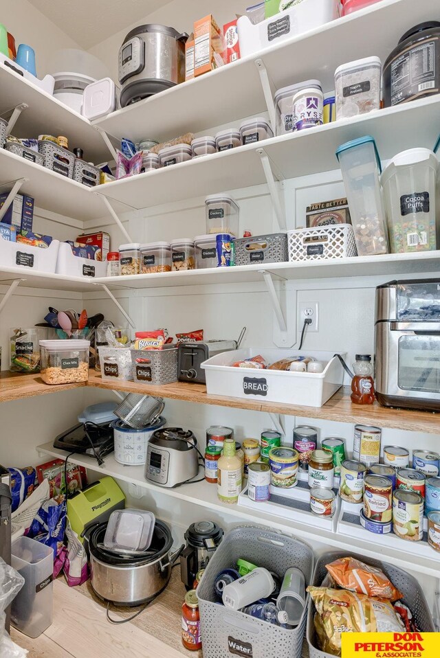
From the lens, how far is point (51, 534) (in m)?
1.47

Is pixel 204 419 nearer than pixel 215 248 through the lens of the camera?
No

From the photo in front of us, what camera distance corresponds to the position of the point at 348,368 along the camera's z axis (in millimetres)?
1236

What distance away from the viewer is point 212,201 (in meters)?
1.29

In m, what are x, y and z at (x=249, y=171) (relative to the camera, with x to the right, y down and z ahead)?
(0.12, -0.64, 1.29)

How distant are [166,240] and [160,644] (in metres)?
1.73

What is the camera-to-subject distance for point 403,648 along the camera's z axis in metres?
0.93

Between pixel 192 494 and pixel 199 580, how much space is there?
35 cm

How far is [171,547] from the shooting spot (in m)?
1.57

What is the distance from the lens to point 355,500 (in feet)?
3.55

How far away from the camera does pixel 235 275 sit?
1.28 metres

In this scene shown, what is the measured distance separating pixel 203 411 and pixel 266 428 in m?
0.33

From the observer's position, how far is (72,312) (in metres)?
1.73

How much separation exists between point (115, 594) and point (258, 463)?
2.76 feet

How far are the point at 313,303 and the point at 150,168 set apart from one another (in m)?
0.92

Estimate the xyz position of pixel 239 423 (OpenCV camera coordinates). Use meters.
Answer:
(0.09, 0.44, 1.49)

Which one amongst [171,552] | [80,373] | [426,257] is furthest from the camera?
[171,552]

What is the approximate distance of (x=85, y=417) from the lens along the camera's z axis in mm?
1680

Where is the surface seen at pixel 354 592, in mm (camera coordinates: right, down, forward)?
(450, 882, 1065)

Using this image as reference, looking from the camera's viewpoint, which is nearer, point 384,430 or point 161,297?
point 384,430

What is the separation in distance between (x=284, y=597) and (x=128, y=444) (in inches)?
34.6

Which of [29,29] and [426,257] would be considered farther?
[29,29]

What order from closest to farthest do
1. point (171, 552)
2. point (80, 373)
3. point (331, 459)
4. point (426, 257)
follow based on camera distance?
point (426, 257) → point (331, 459) → point (80, 373) → point (171, 552)
